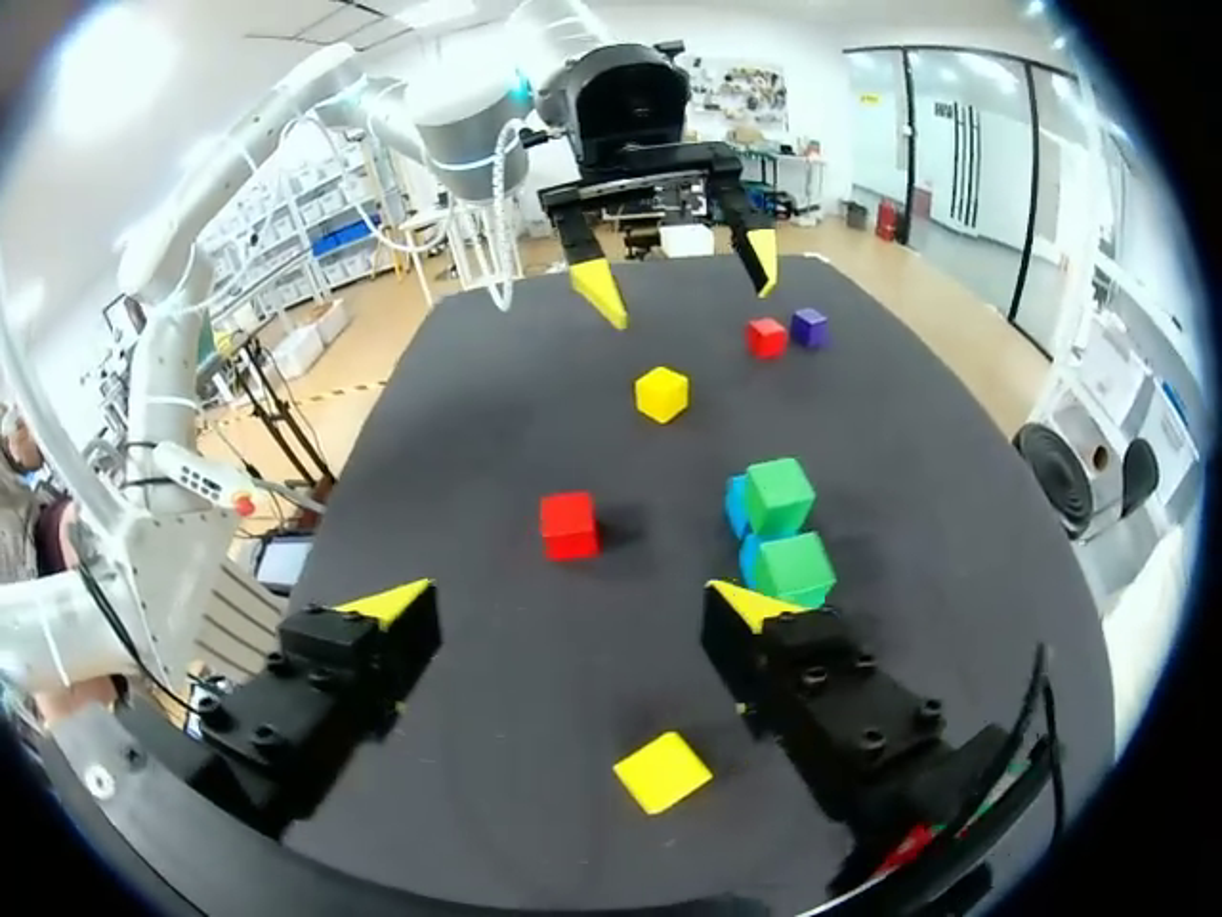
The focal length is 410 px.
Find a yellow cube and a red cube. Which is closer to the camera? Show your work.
Yellow cube: pixel (663, 386), depth ≈ 31.6 cm
Red cube: pixel (566, 514), depth ≈ 23.9 cm
Comparison: 23.9 < 31.6
Closer to the camera: red cube
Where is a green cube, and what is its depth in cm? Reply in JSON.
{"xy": [778, 488], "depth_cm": 19.5}
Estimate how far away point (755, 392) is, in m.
0.342
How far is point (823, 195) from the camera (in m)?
3.482
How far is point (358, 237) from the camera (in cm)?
346.7
